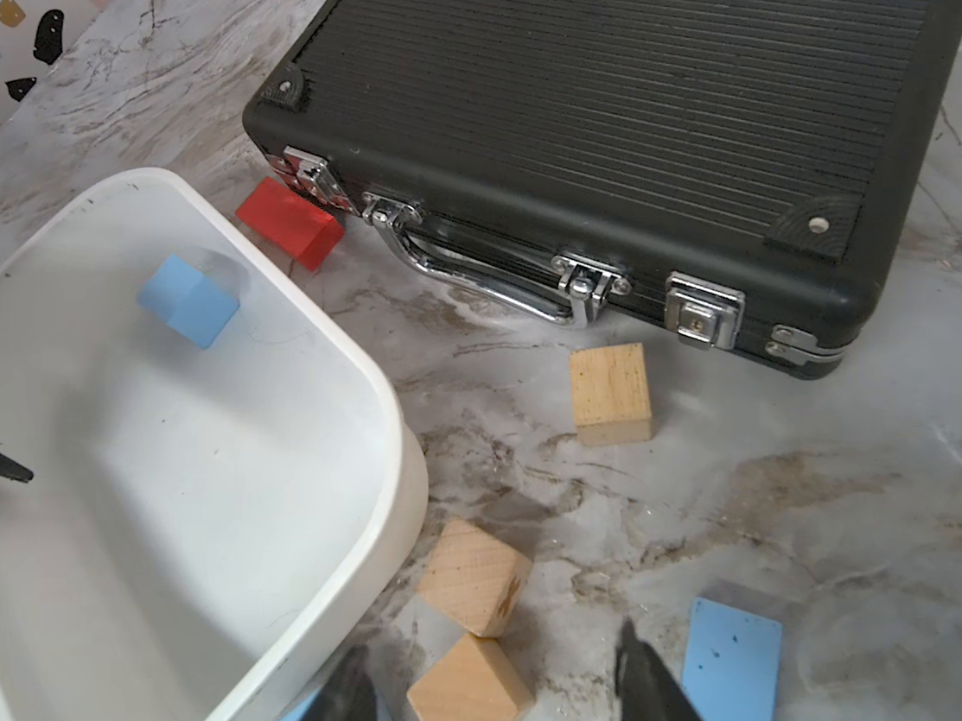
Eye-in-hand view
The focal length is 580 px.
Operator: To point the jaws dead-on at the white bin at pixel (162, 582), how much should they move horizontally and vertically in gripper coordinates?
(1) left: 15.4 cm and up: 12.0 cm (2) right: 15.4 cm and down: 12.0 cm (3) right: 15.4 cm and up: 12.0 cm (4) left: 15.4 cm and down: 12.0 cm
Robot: (4) left: 15.4 cm and down: 12.0 cm
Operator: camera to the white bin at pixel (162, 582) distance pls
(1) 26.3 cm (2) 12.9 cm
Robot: (1) 26.3 cm
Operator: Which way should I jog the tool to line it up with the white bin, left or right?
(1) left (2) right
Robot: (1) left
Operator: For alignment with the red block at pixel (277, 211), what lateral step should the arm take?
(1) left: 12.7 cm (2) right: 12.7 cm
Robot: (1) left: 12.7 cm
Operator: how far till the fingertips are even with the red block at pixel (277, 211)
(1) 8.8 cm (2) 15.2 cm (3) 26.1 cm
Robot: (3) 26.1 cm
